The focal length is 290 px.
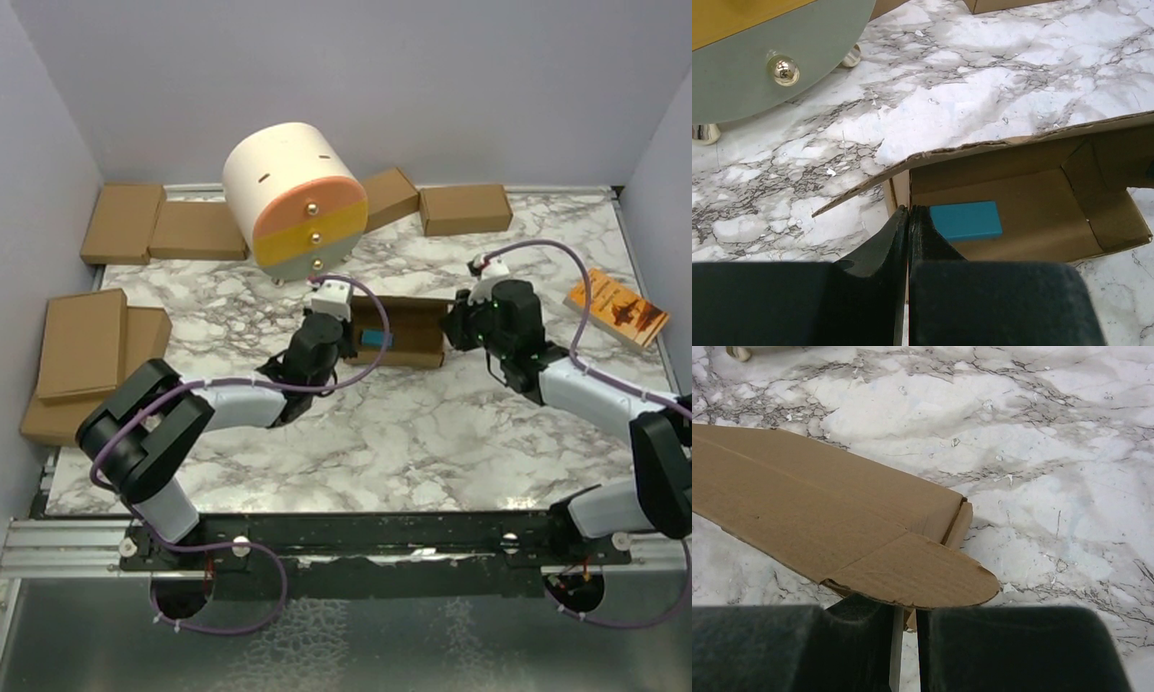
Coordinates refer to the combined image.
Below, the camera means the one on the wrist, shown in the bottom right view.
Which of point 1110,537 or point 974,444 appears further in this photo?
point 974,444

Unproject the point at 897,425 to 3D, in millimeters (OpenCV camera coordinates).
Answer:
(-26, -91, 272)

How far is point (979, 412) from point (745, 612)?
0.257 meters

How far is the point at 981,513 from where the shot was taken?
0.238 meters

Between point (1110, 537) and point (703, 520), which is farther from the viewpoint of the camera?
point (703, 520)

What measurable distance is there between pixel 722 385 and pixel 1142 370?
436mm

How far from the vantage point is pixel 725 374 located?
33.9cm

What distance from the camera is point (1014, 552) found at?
0.740 feet

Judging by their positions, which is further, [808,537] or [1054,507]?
[1054,507]

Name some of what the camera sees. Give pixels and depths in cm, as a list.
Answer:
- lid [814,515]: 10.7 cm

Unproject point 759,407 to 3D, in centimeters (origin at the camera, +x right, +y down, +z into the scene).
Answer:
(-18.6, -12.8, 31.7)

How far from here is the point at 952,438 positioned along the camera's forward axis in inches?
10.10

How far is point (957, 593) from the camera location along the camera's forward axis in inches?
3.35

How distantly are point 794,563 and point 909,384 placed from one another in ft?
0.804

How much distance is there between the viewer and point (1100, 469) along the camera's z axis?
0.224m

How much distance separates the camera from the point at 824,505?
11.5 centimetres

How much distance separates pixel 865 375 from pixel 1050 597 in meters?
0.272

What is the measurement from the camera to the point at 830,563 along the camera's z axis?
0.087m
